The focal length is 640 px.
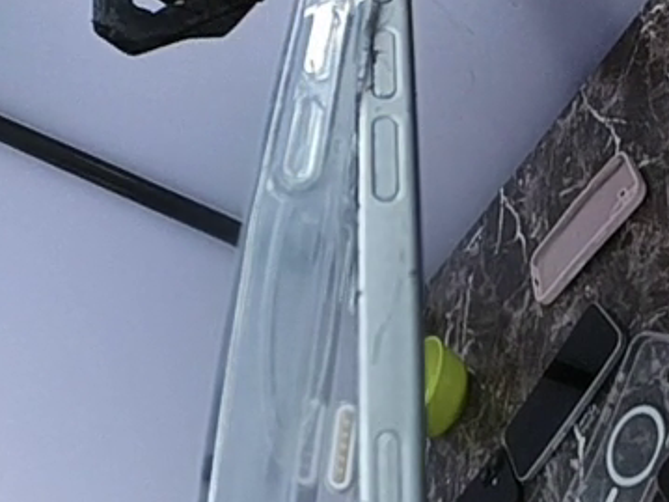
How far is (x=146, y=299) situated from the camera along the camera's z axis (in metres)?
0.886

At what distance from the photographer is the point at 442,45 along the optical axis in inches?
30.95

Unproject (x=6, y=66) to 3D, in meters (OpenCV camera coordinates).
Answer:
(-0.521, -0.299, 0.903)

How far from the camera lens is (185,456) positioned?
2.443ft

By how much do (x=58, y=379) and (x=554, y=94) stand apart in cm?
73.5

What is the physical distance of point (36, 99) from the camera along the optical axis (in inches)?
36.89

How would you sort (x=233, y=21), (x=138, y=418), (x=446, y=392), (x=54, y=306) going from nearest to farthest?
1. (x=233, y=21)
2. (x=446, y=392)
3. (x=138, y=418)
4. (x=54, y=306)

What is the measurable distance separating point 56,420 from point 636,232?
0.660 m

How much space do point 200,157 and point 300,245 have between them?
3.024ft

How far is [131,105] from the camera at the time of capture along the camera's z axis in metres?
0.922

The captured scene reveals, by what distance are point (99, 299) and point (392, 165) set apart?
2.790ft

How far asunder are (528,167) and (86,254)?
625 millimetres

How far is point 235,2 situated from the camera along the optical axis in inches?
8.14

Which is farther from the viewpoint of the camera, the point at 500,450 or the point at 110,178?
the point at 110,178

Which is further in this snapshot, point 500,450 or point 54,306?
point 54,306

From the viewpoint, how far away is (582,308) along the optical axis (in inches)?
20.18

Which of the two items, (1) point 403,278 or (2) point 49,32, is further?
(2) point 49,32

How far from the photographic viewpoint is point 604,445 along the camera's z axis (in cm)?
40.1

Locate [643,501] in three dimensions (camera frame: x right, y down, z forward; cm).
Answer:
(18.9, 15.1, 33.7)

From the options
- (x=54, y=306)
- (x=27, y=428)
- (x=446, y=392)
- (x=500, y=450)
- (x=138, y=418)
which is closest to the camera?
(x=500, y=450)

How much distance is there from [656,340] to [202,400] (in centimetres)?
58.8

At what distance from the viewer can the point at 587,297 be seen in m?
0.509

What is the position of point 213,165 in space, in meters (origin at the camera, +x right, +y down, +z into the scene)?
(-0.187, -0.133, 0.972)
